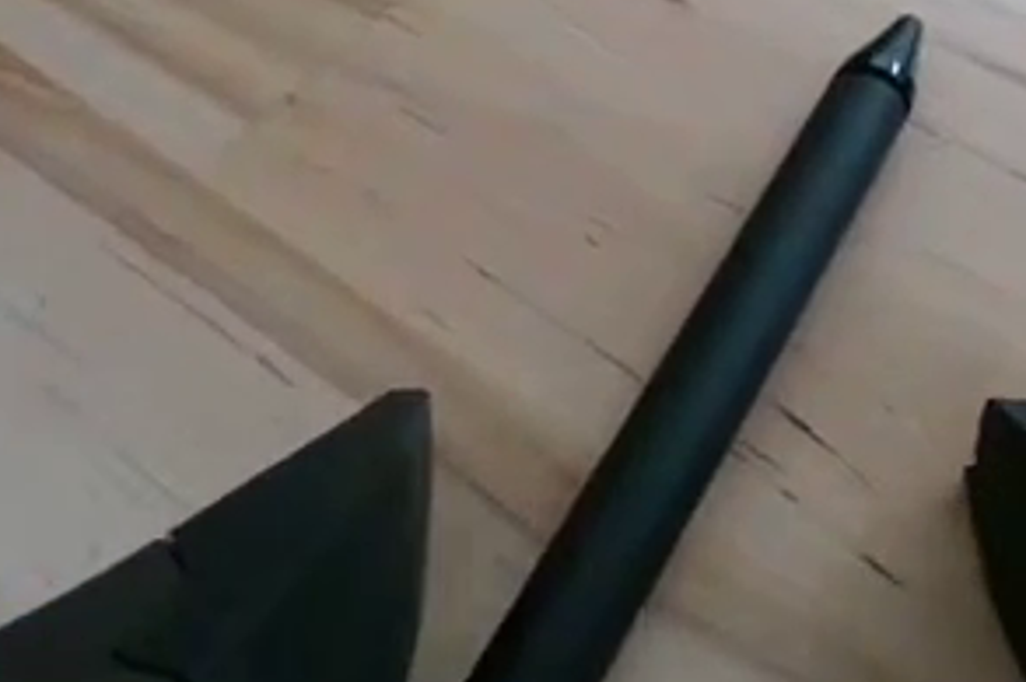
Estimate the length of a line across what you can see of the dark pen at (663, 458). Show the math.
Real span ≈ 1.0 cm
Edges: (618, 433), (710, 484)
Apparent span = √((710 − 618)² + (484 − 433)²) = 105 px
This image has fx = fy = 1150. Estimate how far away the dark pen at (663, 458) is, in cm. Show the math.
Depth = focal length × real span ÷ apparent span = 1150 × 1.0 ÷ 105 = 11.0 cm
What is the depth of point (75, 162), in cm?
13.5
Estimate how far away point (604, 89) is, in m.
0.142
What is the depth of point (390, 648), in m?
0.091
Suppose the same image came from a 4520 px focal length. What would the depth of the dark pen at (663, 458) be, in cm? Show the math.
Depth = focal length × real span ÷ apparent span = 4520 × 1.0 ÷ 105 = 43.0 cm
